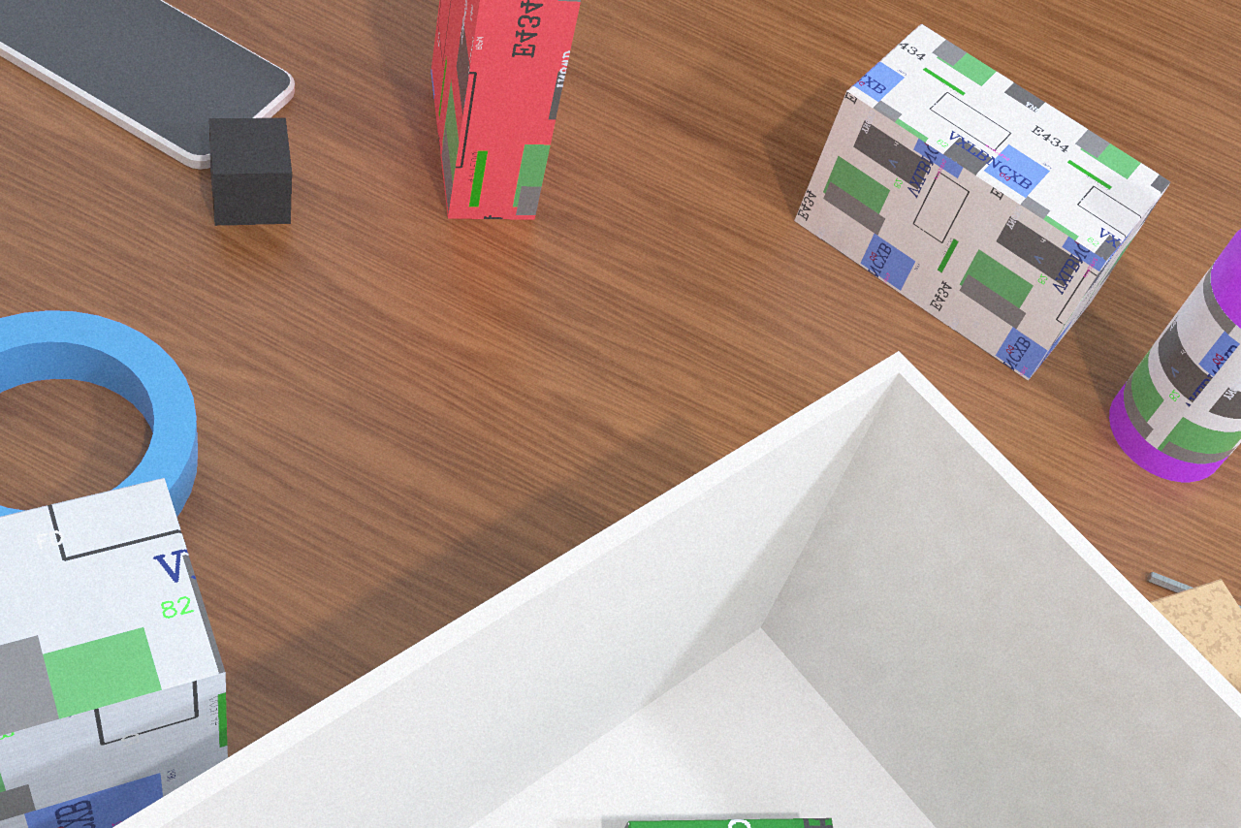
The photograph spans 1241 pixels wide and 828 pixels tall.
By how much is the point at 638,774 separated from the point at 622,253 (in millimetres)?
250

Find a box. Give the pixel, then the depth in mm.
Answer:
(975,198), 685 mm

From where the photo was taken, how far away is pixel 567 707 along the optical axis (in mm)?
528

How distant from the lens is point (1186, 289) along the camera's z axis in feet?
2.571

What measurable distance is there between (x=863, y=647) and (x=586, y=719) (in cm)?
10.3

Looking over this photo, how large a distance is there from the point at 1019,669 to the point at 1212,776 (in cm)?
6.9

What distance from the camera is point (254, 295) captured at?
0.678 meters

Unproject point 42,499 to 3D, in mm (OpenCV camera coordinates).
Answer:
(-217, 32, 605)

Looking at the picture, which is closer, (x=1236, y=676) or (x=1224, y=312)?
(x=1236, y=676)

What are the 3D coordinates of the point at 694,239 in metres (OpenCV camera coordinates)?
(0.034, -0.080, 0.743)

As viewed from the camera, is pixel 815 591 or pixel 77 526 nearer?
pixel 77 526

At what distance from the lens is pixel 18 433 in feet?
2.031

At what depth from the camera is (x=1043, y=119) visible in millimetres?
705

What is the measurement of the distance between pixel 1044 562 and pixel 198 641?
24.4 cm

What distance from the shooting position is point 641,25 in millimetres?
821

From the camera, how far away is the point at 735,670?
614mm

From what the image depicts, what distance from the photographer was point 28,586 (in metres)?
0.415

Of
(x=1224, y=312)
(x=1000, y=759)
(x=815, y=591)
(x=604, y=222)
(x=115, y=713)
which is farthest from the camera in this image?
(x=604, y=222)
